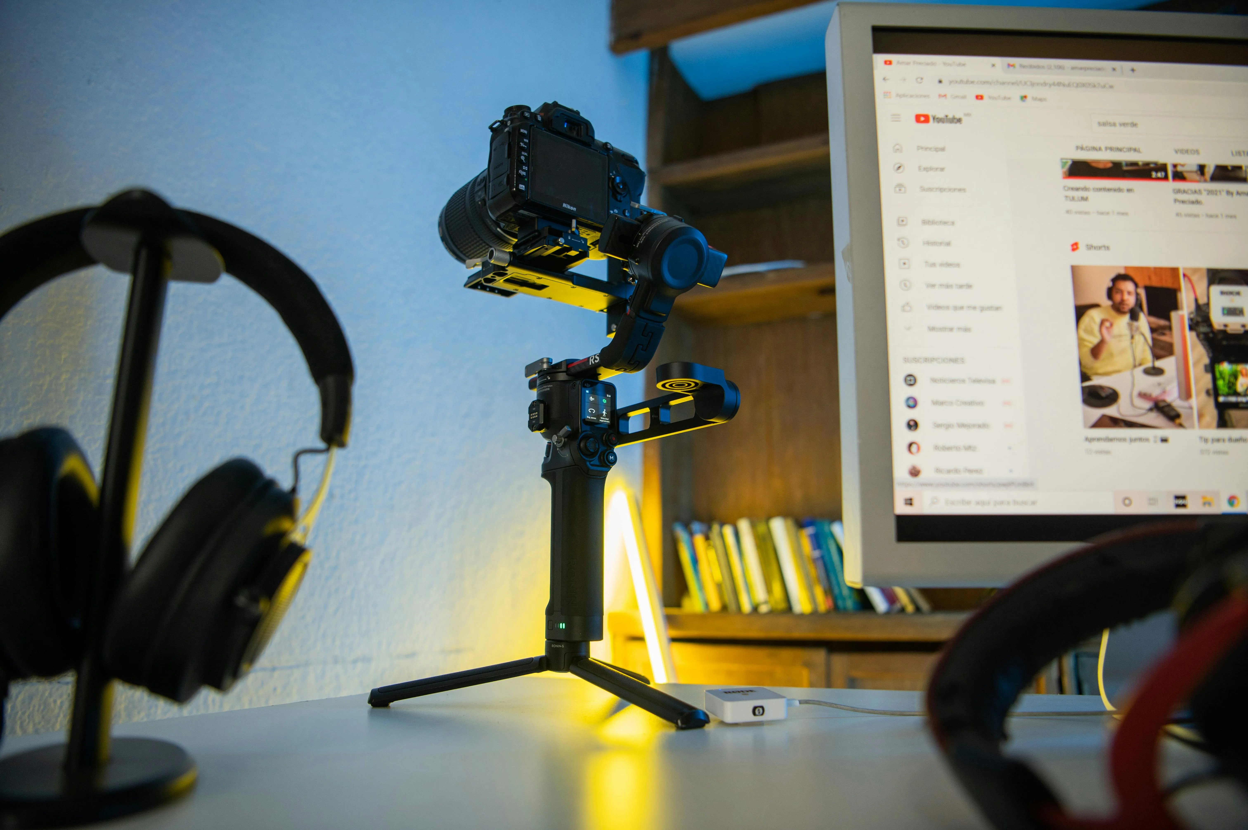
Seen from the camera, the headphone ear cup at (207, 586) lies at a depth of 312mm.
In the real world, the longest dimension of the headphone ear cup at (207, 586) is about 95mm.
